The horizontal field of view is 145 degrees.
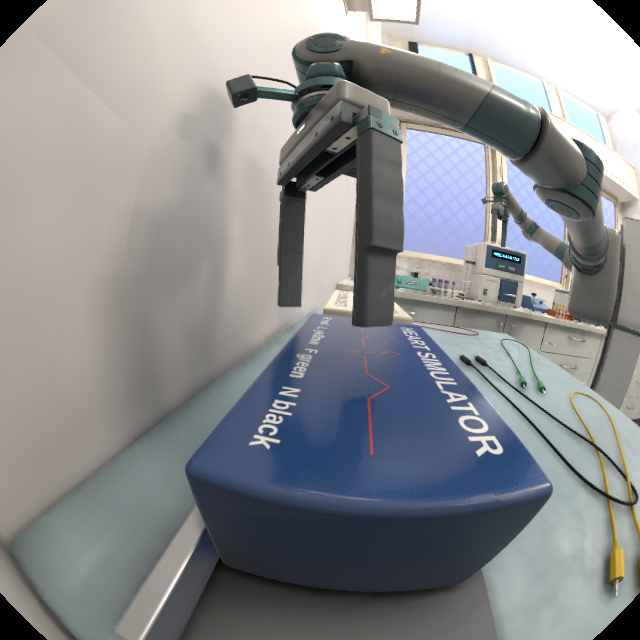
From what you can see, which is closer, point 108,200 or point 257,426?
point 257,426

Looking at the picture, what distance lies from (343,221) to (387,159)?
3.841 feet

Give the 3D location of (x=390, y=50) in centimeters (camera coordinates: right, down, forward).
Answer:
(6.6, -25.4, 13.4)

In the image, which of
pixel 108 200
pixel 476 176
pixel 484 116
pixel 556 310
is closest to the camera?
pixel 108 200

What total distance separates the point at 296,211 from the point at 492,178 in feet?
9.09

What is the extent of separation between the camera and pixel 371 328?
0.793 feet

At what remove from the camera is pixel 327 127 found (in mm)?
140

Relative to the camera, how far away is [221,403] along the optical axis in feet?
0.81

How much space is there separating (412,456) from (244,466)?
5.5cm

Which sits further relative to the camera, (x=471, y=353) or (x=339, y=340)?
(x=471, y=353)

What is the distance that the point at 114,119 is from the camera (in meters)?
0.09

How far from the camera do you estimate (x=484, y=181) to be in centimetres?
191.5

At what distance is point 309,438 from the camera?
82mm

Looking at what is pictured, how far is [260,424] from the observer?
0.09 m

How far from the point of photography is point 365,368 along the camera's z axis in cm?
14.7

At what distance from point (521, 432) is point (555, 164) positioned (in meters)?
0.30

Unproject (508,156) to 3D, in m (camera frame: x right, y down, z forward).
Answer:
(0.208, -0.180, 0.182)

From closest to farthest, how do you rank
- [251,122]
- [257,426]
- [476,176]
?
[257,426]
[251,122]
[476,176]

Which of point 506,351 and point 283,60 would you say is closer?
point 283,60

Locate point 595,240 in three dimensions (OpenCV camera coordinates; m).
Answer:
(0.512, -0.148, 0.250)

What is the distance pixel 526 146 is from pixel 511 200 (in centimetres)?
105.9

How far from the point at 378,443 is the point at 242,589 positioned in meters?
0.10

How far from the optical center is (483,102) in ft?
0.45
